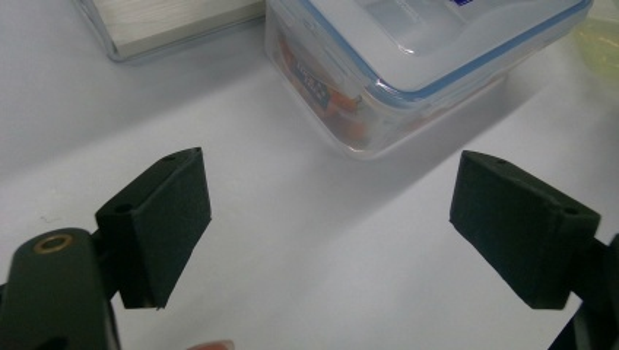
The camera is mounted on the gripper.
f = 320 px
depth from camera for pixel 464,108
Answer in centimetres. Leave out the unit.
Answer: 23.6
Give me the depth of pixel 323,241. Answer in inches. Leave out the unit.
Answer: 6.7
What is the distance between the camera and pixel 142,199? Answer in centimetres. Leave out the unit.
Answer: 7.2
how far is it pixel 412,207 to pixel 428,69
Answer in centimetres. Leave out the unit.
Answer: 8.2
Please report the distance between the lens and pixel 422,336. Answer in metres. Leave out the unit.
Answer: 0.159
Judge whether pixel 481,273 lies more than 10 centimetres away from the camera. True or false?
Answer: true
